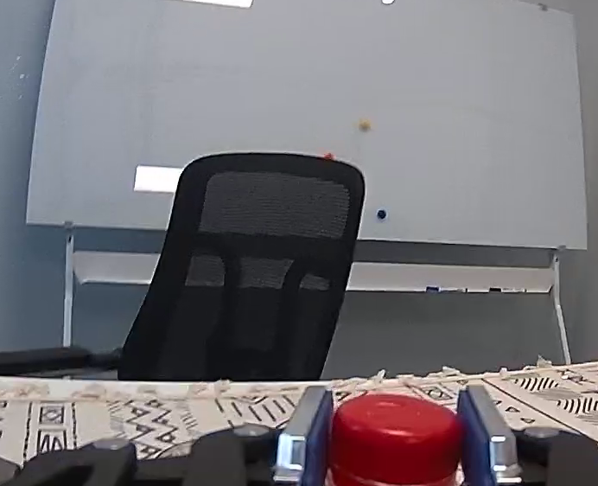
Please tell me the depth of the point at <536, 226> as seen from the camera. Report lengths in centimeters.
192.5 cm
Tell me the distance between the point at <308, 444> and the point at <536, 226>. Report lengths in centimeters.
196.5 cm
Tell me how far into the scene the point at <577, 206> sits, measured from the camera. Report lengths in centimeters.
196.4 cm
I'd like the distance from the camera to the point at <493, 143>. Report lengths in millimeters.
1909 mm
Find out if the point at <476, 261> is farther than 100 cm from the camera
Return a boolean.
true
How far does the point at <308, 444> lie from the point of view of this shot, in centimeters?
10.6 cm
